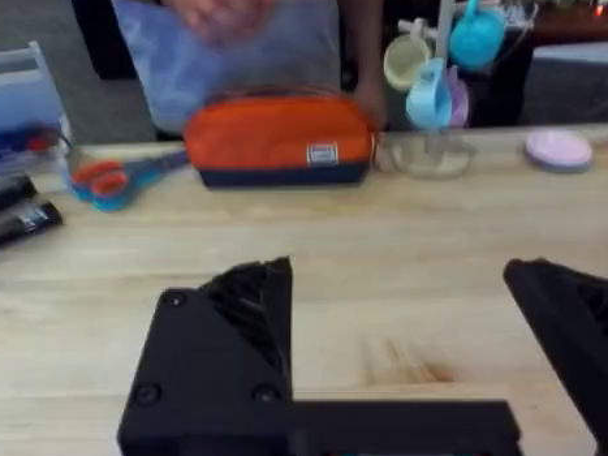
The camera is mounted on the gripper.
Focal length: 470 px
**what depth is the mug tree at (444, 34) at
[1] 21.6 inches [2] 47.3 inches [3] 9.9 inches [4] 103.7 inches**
[1]

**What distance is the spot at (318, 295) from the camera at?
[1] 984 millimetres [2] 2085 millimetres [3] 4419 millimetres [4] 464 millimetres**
[4]

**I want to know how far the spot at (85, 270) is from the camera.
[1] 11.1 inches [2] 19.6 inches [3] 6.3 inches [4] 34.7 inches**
[2]

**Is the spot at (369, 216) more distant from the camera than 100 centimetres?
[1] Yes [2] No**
[2]

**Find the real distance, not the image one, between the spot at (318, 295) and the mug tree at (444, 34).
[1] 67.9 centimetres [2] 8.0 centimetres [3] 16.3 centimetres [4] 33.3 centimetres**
[4]

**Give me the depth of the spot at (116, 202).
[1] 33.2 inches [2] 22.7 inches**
[2]

